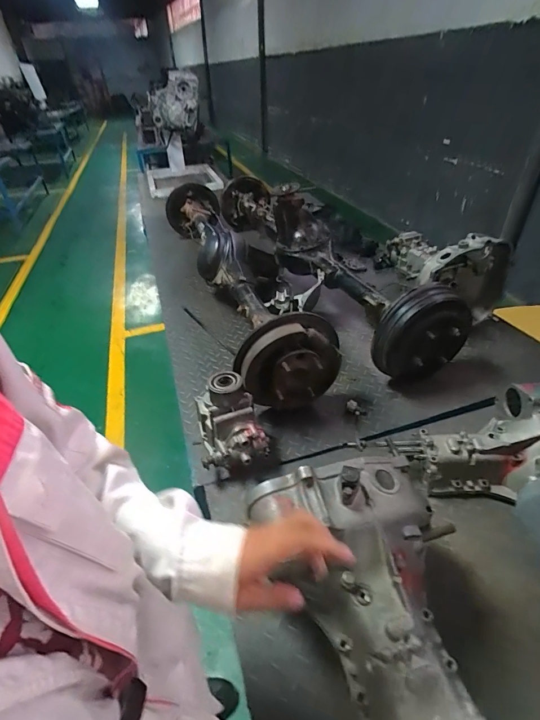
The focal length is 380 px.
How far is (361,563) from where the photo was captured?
48.5 cm

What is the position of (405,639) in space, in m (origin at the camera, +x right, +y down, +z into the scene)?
(0.154, 0.319, 0.438)

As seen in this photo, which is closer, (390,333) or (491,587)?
(491,587)

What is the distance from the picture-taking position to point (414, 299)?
91.6cm

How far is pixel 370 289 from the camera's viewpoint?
1167 mm

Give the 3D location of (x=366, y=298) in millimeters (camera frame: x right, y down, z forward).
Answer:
(278, -177, 1109)

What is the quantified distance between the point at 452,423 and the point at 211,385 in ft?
1.913

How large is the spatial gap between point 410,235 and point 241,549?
1.361 m

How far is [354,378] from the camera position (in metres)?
1.099

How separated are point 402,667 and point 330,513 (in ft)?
0.575

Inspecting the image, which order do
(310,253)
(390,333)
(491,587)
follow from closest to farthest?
(491,587)
(390,333)
(310,253)

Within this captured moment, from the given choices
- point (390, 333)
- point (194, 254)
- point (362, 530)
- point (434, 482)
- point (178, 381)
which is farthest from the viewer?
point (194, 254)

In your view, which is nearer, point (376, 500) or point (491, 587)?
point (376, 500)

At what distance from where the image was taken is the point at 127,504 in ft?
1.241

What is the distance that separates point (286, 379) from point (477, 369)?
58.0 centimetres

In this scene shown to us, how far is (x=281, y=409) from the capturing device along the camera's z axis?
98.4 centimetres

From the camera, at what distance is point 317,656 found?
58.0 centimetres

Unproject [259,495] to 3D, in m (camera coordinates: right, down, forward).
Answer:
(-0.014, 0.185, 0.523)

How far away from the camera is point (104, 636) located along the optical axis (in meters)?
0.265

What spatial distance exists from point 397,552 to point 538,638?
337 millimetres

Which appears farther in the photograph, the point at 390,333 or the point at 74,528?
the point at 390,333

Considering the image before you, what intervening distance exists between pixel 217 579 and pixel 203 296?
53.92 inches

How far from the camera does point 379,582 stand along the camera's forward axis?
48.6 cm
